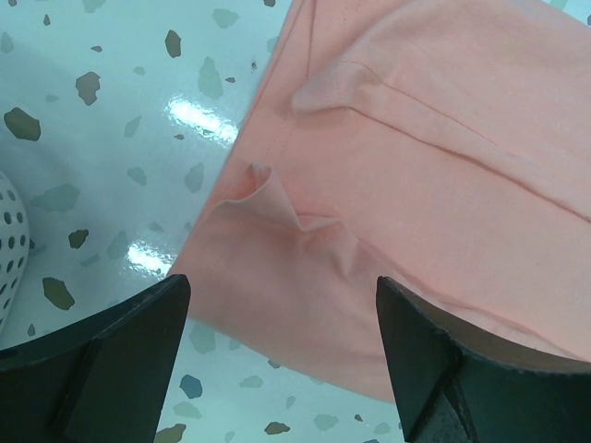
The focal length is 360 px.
Query: How far off is the shirt located at 369,185 from whoever took this picture? I need it in centimeters. Roughly is fine.
Result: 21 cm
Query: Depth to the spot at pixel 61,272, please. I need it in centimeters. Roughly is fine.
Result: 20 cm
Query: Say the depth of the spot at pixel 193,338. I need it in centimeters. Roughly is fine.
Result: 21 cm
